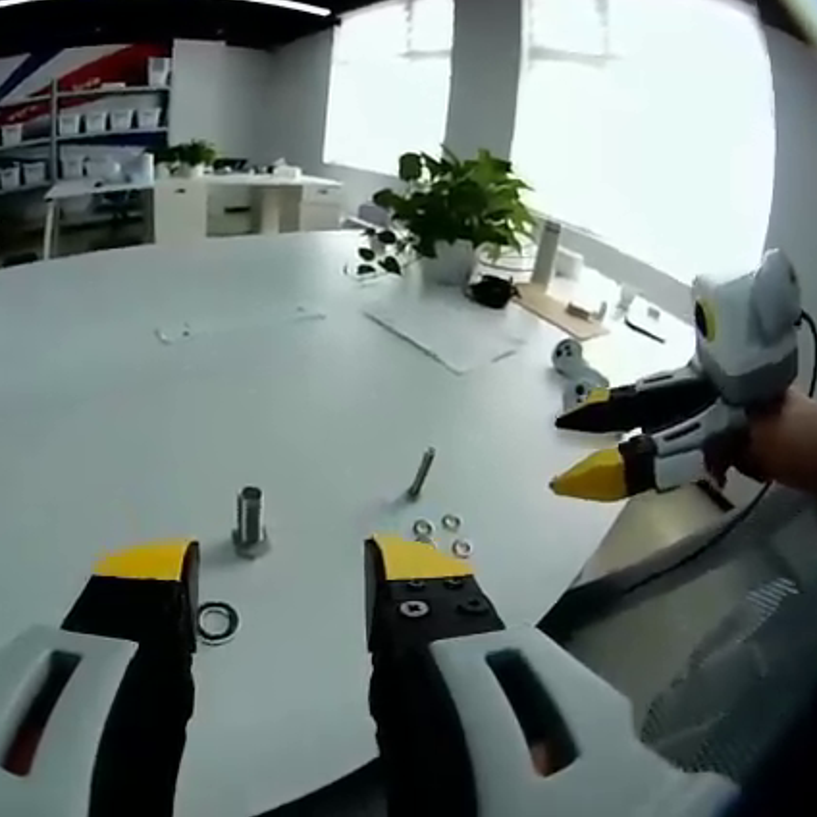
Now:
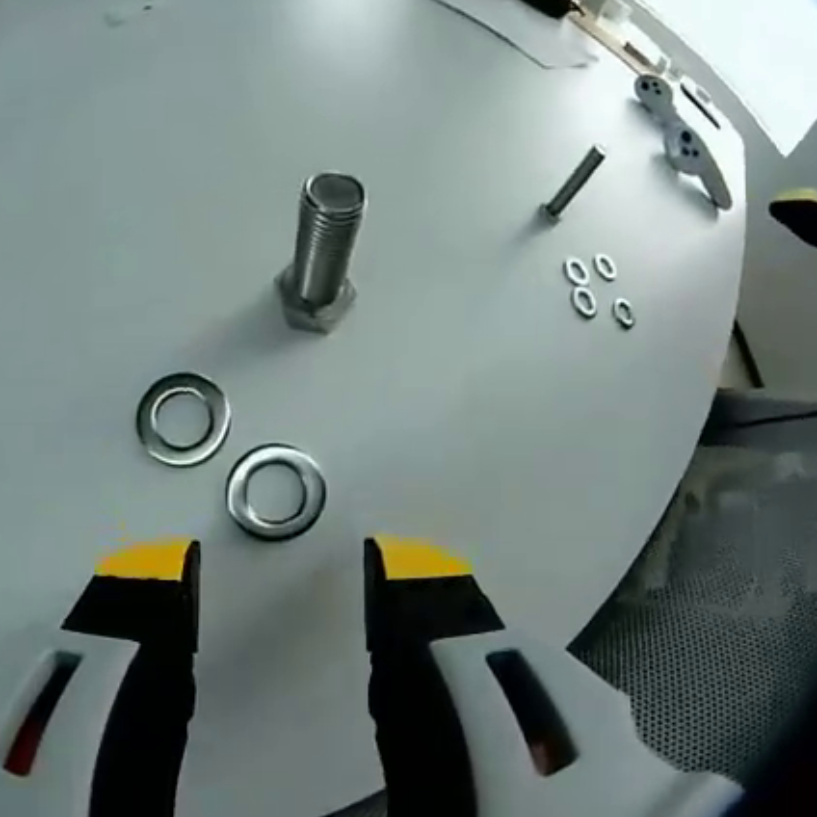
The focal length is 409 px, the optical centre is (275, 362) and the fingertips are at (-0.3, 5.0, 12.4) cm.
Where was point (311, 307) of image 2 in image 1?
[245, 545]
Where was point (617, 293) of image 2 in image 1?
[458, 537]
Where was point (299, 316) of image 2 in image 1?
[240, 550]
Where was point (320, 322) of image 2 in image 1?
[251, 553]
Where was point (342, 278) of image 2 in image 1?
[258, 531]
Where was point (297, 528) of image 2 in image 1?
[226, 641]
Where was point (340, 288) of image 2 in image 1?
[259, 536]
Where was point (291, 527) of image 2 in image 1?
[223, 639]
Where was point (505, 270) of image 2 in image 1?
[370, 530]
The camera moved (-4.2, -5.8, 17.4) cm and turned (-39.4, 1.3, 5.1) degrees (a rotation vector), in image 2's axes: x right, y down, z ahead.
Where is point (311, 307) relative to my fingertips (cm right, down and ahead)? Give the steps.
Match in image 1: (245, 545)
Lens distortion: small
With the camera's turn undone = (245, 545) rotated by (39.4, -1.3, -5.1) degrees = (240, 253)
Disparity in x = 240 - 311 = -71 px
Pixels from centre = 240 - 275 = -35 px
Depth = (focal length * move right - pixels from centre * move ahead) / disparity = (409 * (-4.2) - (-35) * 17.4) / (-71) = (-1717.8 - (-609)) / (-71) = -1108.8 / (-71) = 15.6 cm
Right of the camera = (x - centre x) * depth / focal length = (311 - 275) * 15.6 / 409 = 1.4 cm
Down from the camera = (y - centre y) * depth / focal length = (307 - 362) * 15.6 / 409 = -2.1 cm
Offset = (right, down, depth) - fingertips = (1.4, -2.1, 15.6) - (-0.3, 5.0, 12.4) = (1.7, -7.1, 3.2) cm
Between the fingers? no
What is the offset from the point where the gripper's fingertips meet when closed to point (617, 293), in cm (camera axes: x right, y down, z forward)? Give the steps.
Match in image 1: (458, 537)
Lens distortion: too large to triangulate
Depth ~ 18.5 cm
Right of the camera ~ 21.3 cm
Down from the camera ~ -4.3 cm
Offset = (right, down, depth) - fingertips = (21.3, -4.3, 18.5) - (-0.3, 5.0, 12.4) = (21.6, -9.3, 6.1) cm
Between the fingers? no
